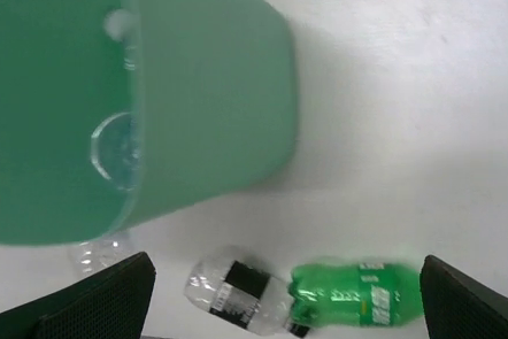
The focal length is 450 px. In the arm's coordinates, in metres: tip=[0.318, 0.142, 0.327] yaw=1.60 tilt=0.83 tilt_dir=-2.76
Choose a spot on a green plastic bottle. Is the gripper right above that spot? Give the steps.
Green plastic bottle: pixel (359, 295)
Going straight down, the gripper lands at: (410, 193)
Gap right in the picture ≈ -0.036 m
Gap up in the picture ≈ -0.090 m
Picture right, in the arm's axes = (cos(yaw), sin(yaw)) = (cos(1.60), sin(1.60)) = (-0.029, 1.000)
Picture up, in the arm's axes = (-sin(yaw), cos(yaw)) = (-1.000, -0.029)
Move = gap right * picture right + gap up * picture up = -0.036 * (-0.029, 1.000) + (-0.090) * (-1.000, -0.029) = (0.091, -0.033) m
Target = tip + move = (0.318, 0.142) + (0.091, -0.033) = (0.409, 0.109) m
Distance to move = sqrt(0.091^2 + (-0.033)^2) = 0.097 m
Lined up (within 0.02 m)? 0.097 >= 0.02, so no
